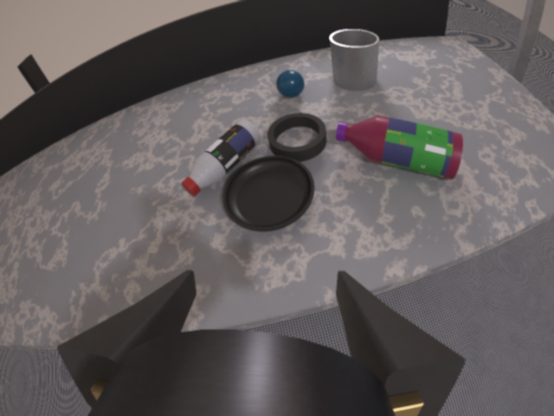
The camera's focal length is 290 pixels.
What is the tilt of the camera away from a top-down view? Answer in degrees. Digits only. 35
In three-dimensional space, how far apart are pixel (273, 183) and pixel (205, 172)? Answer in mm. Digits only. 102
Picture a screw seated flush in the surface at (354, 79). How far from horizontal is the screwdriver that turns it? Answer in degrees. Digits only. 1
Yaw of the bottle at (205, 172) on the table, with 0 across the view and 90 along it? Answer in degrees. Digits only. 52
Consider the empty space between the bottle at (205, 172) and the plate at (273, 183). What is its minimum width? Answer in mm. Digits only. 11
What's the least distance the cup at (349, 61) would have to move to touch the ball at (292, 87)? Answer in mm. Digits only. 68
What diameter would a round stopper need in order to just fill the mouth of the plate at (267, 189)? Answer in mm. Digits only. 123
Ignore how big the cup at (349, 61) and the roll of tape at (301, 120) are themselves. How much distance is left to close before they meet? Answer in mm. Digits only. 130
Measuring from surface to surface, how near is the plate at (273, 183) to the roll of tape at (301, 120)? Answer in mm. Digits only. 5
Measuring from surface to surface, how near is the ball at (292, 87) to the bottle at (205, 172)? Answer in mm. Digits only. 119
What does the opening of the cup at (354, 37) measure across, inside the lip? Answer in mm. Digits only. 90
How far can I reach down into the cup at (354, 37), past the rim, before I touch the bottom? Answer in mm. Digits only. 98
